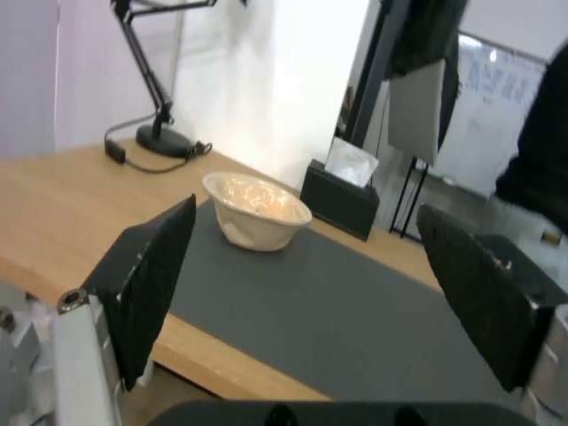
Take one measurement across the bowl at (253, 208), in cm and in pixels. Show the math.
Actual span: about 13.6 cm
Endpoints: (239, 245), (264, 180)
Span in the image = sqrt((264 - 239)^2 + (245 - 180)^2) = 70 px
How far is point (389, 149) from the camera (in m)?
2.904
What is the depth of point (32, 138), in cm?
93.1
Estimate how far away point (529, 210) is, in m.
1.067
